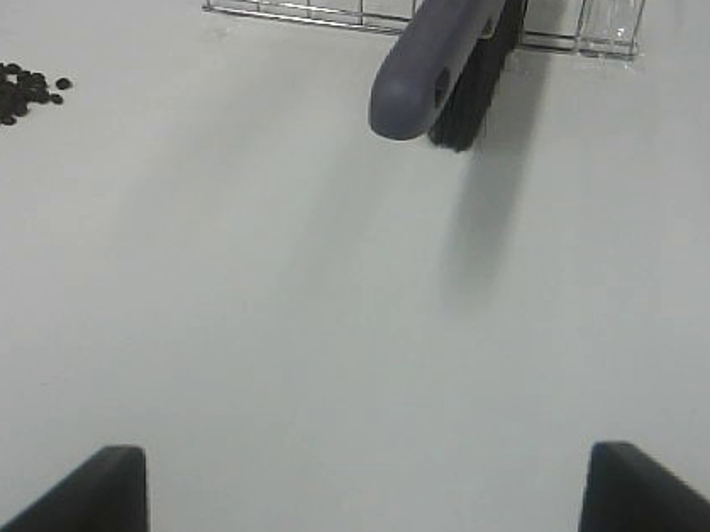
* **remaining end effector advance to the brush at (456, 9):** 0.275 metres
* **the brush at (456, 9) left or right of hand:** right
